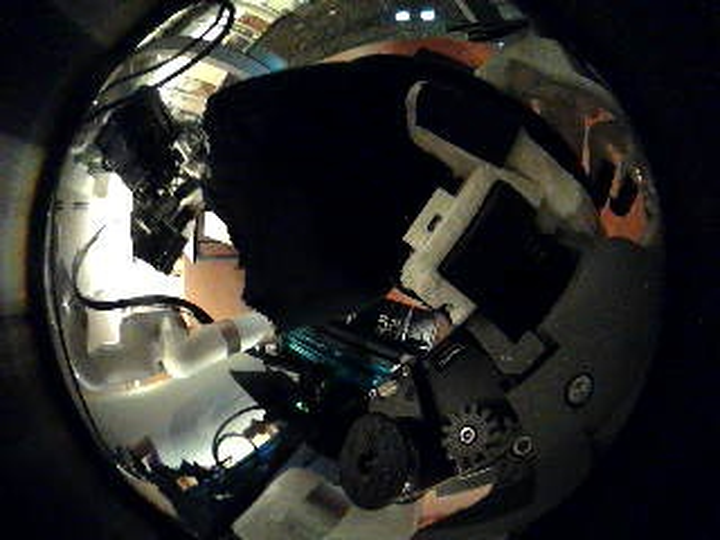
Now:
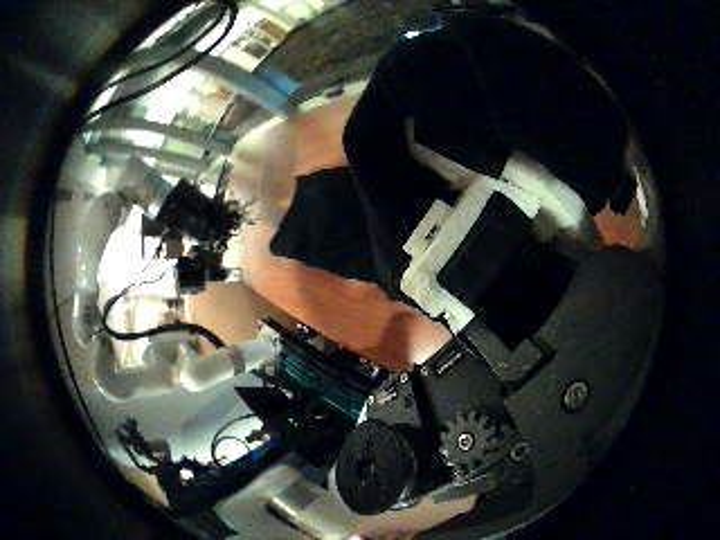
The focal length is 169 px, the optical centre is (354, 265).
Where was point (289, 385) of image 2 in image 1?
[294, 367]
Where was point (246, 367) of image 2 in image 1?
[241, 346]
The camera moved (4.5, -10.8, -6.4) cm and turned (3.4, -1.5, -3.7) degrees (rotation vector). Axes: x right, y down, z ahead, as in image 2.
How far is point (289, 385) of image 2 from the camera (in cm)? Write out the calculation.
Same point in image 1: (294, 367)
Lens distortion: too large to triangulate
Depth: about 49.6 cm
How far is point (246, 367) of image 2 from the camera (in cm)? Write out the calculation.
Same point in image 1: (241, 346)
Lens distortion: too large to triangulate
Depth: about 41.7 cm
